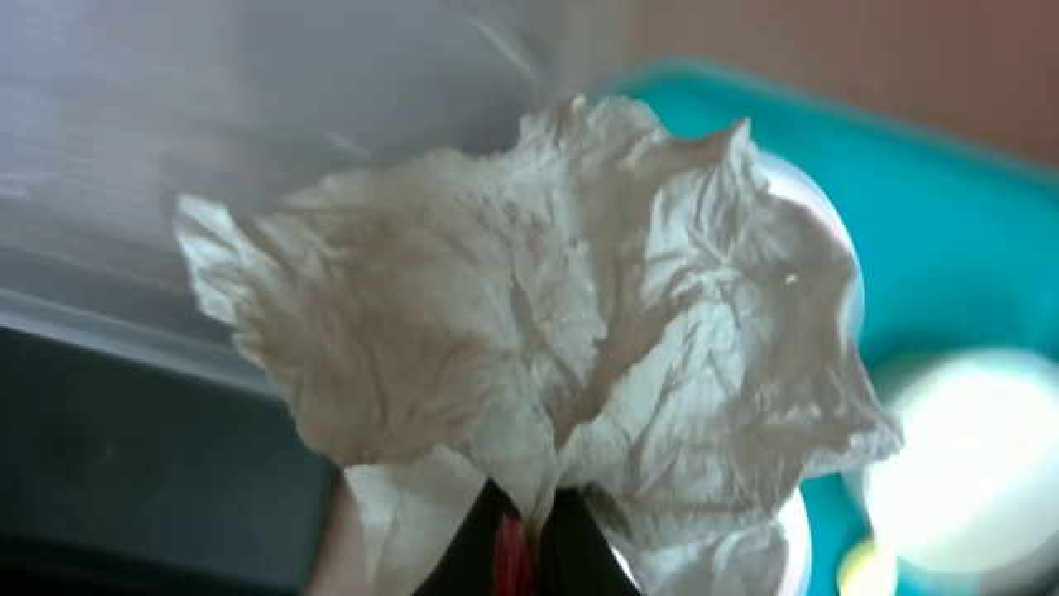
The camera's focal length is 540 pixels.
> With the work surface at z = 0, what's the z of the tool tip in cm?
20.1 cm
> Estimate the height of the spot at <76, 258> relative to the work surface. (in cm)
0.0 cm
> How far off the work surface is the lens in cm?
29.0 cm
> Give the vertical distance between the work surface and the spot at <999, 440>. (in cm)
2.3 cm
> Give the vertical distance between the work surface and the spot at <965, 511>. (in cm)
2.0 cm
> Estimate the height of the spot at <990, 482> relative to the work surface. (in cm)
2.1 cm
